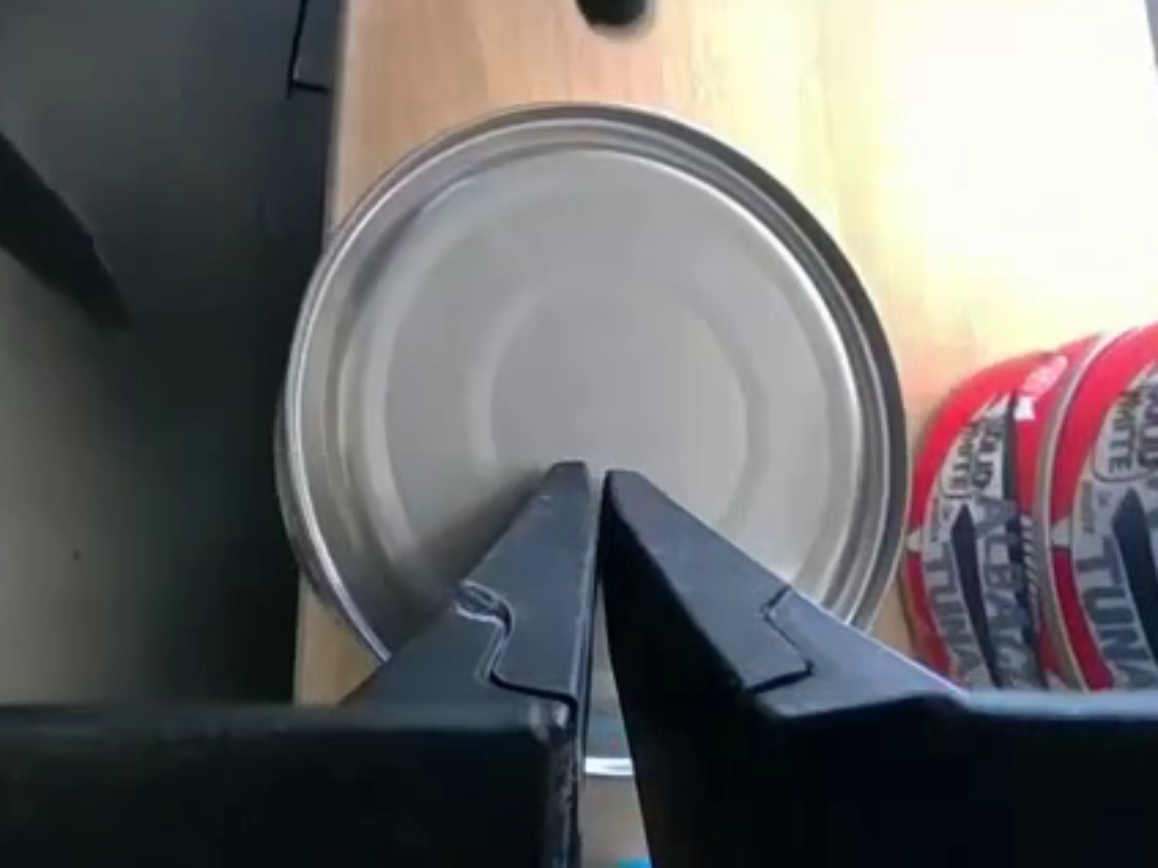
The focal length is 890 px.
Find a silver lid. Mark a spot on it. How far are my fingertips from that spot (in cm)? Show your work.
Where the fingertips would meet: at (615, 527), depth ≈ 10.9 cm
Silver lid: at (589, 302), depth ≈ 11.3 cm
Forward = object depth − fingertip depth = 11.3 − 10.9 = 0.4 cm
Right of the fingertips ≈ -0.3 cm
Down from the fingertips ≈ -2.8 cm
Straight-line distance = √(forward² + right² + down²) = √(0.4² + (-0.3)² + (-2.8)²) = 2.8 cm
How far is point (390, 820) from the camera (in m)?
0.034
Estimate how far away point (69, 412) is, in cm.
22.8
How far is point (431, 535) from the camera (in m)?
0.105
